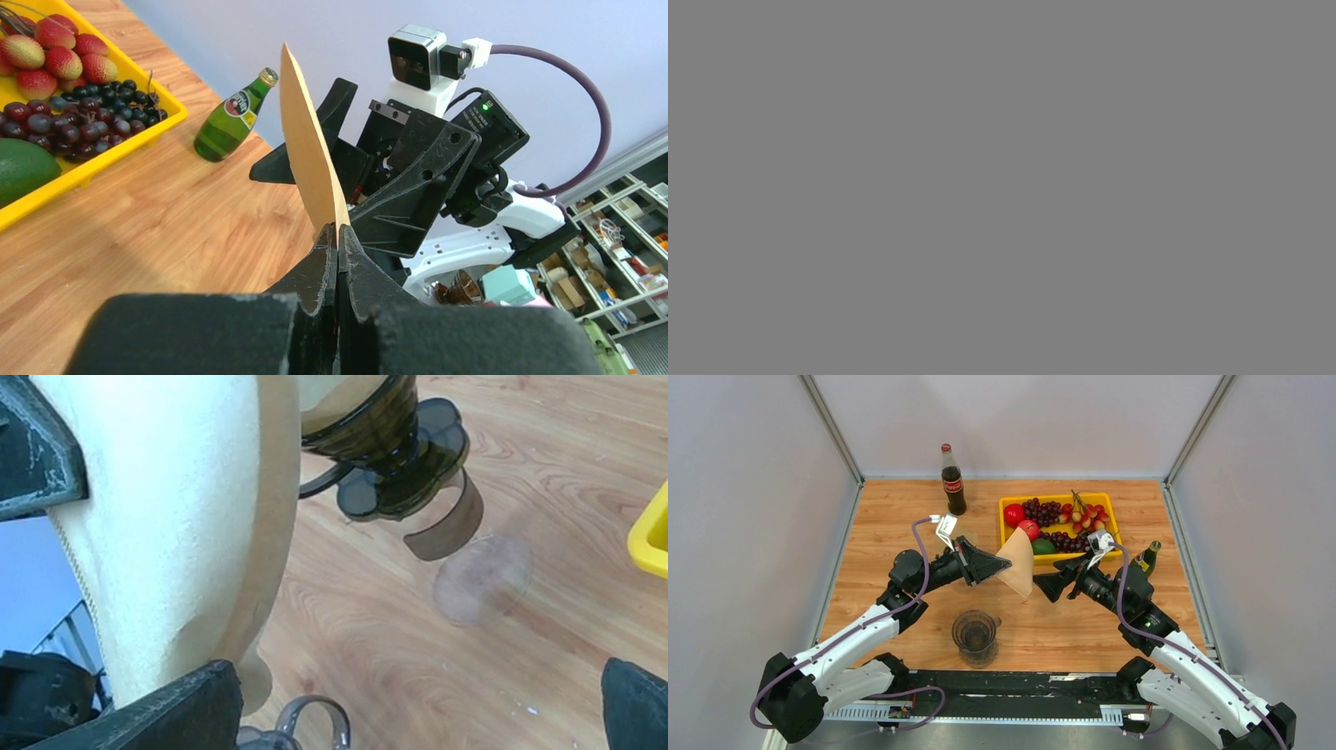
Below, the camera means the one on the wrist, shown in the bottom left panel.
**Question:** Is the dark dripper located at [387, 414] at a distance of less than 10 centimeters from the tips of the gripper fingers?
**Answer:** Nope.

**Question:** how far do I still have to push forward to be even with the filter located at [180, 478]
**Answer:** 22 millimeters.

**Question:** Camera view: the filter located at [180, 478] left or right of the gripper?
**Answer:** Left.

